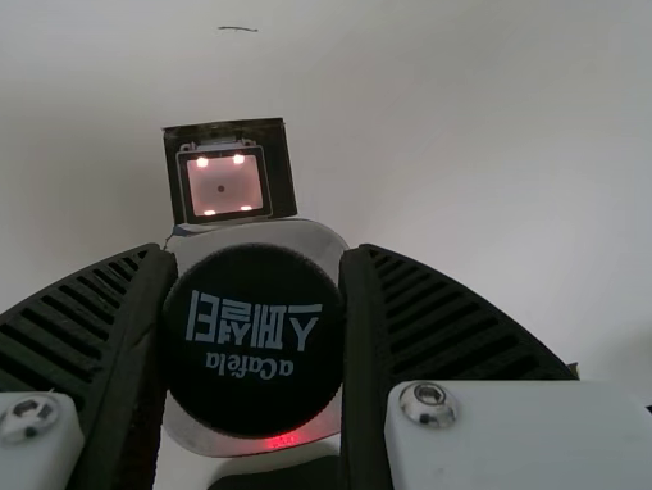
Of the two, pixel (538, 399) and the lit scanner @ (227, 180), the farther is the lit scanner @ (227, 180).
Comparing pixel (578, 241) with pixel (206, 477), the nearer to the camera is pixel (206, 477).
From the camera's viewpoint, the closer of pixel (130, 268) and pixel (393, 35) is pixel (130, 268).
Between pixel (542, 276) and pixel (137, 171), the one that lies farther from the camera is pixel (542, 276).
